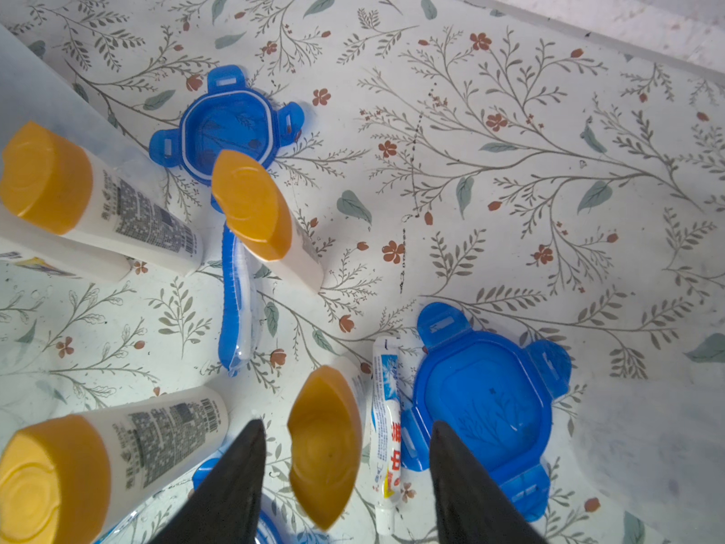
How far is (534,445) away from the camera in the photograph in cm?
19.8

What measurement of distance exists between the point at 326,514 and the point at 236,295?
151mm

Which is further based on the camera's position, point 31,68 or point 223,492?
point 31,68

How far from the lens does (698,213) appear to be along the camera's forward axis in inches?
9.22

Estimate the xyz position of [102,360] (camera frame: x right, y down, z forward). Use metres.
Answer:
(-0.193, 0.061, 0.216)

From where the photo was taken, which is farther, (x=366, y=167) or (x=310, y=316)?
(x=366, y=167)

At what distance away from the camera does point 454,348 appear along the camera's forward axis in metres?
0.21

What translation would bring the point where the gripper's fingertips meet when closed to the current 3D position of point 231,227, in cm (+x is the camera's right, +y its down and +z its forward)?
(-4.5, -6.4, 1.5)

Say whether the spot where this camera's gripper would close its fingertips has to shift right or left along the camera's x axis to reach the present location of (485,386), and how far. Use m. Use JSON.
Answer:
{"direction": "right", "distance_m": 0.084}

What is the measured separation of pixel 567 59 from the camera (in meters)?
0.26

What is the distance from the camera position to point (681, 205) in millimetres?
236

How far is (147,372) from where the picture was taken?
0.21m

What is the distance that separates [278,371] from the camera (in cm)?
21.4

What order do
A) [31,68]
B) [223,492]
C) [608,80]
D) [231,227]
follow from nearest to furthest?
[223,492] < [231,227] < [31,68] < [608,80]

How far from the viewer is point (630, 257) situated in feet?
0.75

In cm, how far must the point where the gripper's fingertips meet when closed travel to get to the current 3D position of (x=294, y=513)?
14.5

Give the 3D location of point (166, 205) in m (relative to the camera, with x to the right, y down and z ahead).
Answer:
(-0.160, -0.051, 0.239)

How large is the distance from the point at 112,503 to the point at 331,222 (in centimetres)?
18.5

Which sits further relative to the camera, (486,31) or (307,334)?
(486,31)

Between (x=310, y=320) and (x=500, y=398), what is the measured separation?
13.6cm

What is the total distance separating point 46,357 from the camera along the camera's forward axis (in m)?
0.21

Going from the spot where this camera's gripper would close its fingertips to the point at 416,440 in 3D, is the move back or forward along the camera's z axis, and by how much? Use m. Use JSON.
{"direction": "forward", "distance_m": 0.104}

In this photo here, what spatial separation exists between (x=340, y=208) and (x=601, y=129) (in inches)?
8.49

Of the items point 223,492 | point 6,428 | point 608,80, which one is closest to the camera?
point 223,492

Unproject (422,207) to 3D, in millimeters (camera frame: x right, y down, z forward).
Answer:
(46, -47, 238)

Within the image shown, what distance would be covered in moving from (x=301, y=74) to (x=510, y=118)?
182 millimetres

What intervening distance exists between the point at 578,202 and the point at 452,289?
0.379ft
